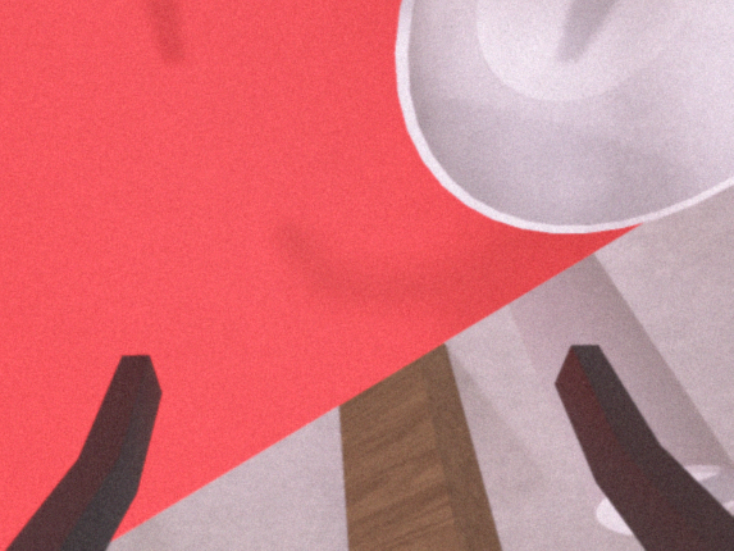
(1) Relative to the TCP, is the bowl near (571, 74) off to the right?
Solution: yes
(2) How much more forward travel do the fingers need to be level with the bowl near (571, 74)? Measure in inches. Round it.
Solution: Along the tool axis, the bowl near (571, 74) sits beyond the tool tip by 3 inches.
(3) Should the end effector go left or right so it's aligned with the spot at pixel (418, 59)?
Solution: The lateral correction needed for the spot at pixel (418, 59) is to the right.
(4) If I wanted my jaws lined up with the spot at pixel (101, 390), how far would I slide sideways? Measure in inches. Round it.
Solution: To line the gripper up with the spot at pixel (101, 390), it needs to move 5 inches to the left.
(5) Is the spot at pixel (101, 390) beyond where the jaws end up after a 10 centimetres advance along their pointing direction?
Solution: no
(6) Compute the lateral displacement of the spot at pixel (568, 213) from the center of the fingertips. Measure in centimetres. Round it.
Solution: The left/right gap between the gripper fingers and the spot at pixel (568, 213) measures 7 centimetres to the right.
